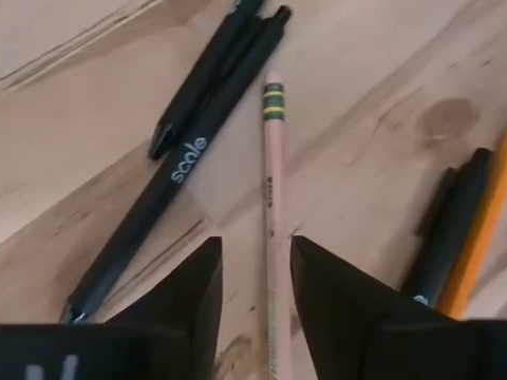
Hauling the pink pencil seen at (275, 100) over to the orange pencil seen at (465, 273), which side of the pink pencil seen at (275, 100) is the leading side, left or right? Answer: Right.
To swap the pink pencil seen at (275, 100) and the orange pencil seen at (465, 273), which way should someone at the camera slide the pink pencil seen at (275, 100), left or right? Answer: Right.
